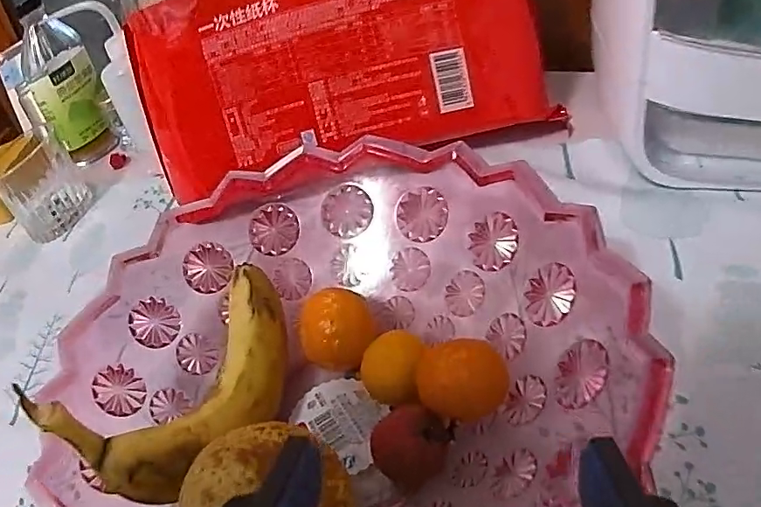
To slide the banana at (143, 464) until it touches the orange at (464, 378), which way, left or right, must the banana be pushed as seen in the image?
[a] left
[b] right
b
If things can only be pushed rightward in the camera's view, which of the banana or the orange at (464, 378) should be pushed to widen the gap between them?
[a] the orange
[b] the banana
a
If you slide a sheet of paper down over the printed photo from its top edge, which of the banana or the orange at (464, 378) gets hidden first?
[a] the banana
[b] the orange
b
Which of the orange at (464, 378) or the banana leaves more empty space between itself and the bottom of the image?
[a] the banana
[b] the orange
b
